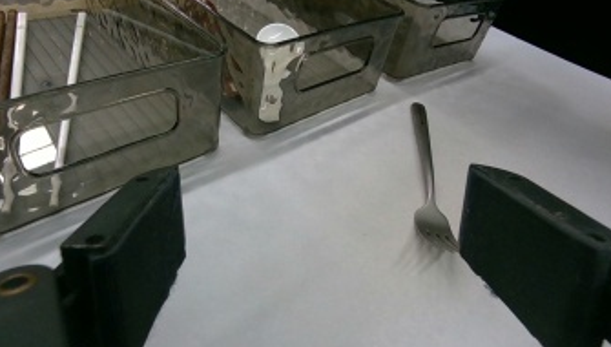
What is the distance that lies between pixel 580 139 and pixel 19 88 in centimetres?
48.4

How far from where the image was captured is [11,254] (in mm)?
194

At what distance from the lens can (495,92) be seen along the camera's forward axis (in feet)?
1.381

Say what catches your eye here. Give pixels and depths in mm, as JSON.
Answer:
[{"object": "fork", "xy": [429, 181], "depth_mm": 295}]

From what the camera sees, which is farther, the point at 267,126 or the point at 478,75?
the point at 478,75

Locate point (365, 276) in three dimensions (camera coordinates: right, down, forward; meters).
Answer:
(0.034, 0.058, 0.226)

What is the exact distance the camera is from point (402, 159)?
0.310 meters

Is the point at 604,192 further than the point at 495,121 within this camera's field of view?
No

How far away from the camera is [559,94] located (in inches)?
17.62

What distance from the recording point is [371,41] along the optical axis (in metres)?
0.316

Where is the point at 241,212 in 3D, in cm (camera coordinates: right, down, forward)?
(-3.9, 2.4, 24.2)

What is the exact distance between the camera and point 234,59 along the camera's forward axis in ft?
0.877

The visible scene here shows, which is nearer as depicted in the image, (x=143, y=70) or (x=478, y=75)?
(x=143, y=70)

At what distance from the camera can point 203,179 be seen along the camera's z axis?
10.06 inches

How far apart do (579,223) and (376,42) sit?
0.273m

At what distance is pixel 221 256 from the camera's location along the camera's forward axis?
21.8 cm

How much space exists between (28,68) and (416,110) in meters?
0.328
